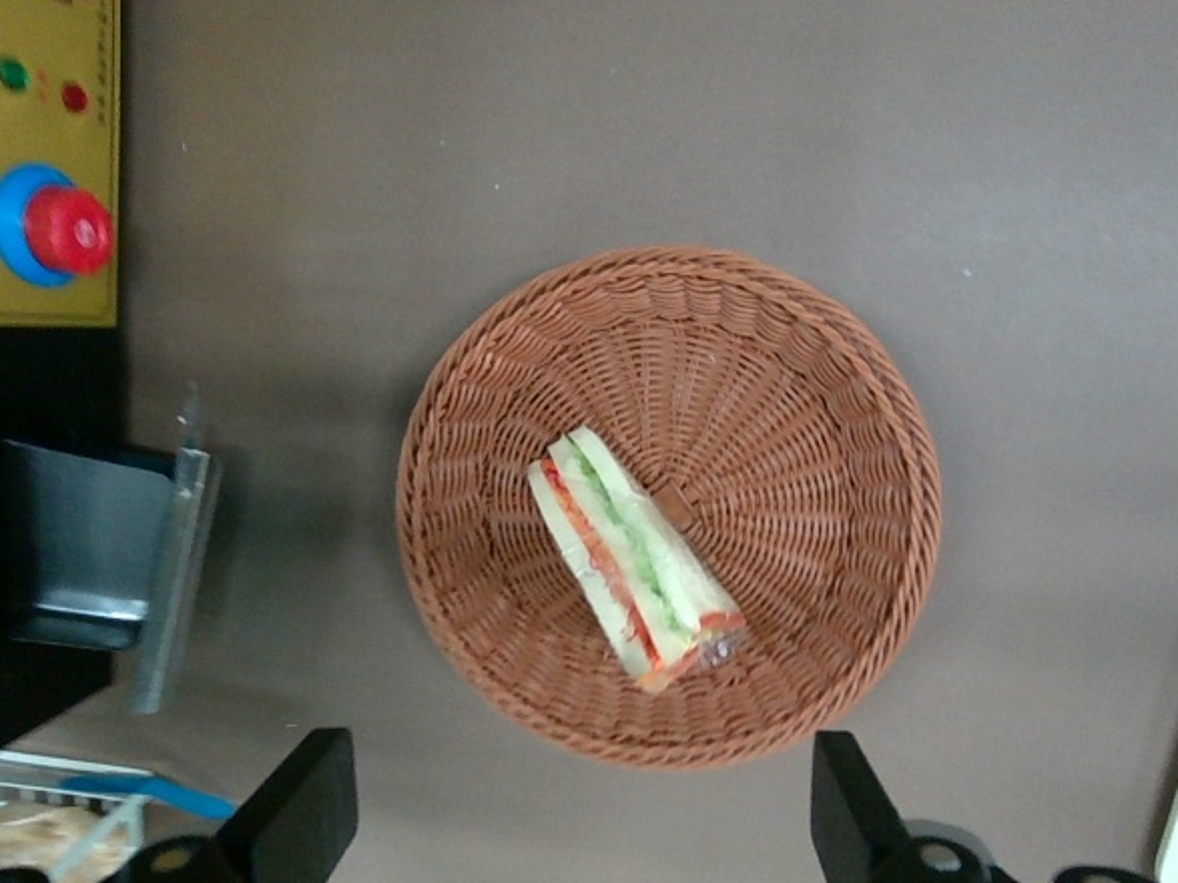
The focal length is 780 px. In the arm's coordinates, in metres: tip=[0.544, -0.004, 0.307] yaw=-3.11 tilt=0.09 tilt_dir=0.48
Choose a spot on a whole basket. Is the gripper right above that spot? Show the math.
Whole basket: at (743, 392)
Where the gripper would land: (664, 478)
Offset right in the image ≈ 0.045 m
Offset up in the image ≈ 0.050 m
Image right, in the arm's axes = (cos(yaw), sin(yaw)) = (cos(-3.11), sin(-3.11)) = (-1.000, -0.032)
Image up, in the arm's axes = (-sin(yaw), cos(yaw)) = (0.032, -1.000)
Move = offset right × image right + offset up × image up = 0.045 × (-1.000, -0.032) + 0.050 × (0.032, -1.000) = (-0.043, -0.051) m
New position = tip + move = (0.544, -0.004) + (-0.043, -0.051) = (0.501, -0.055) m
Length of the move = √((-0.043)² + (-0.051)²) = 0.067 m
Lined up (within 0.02 m)? 0.067 ≥ 0.02, so no
